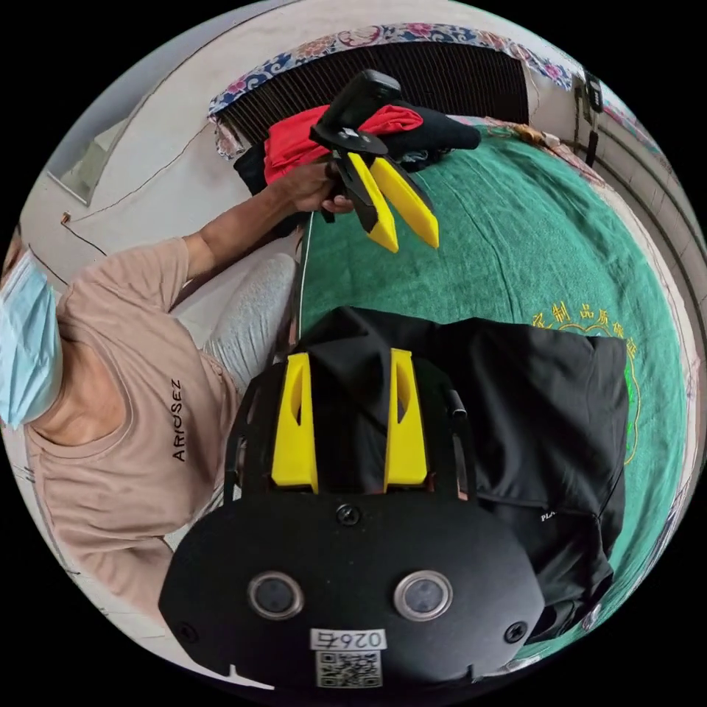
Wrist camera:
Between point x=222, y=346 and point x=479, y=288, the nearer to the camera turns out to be point x=479, y=288.
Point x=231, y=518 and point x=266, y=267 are 47.0 centimetres apart.
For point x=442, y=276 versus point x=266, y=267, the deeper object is point x=266, y=267.
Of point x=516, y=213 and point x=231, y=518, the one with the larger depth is point x=516, y=213.
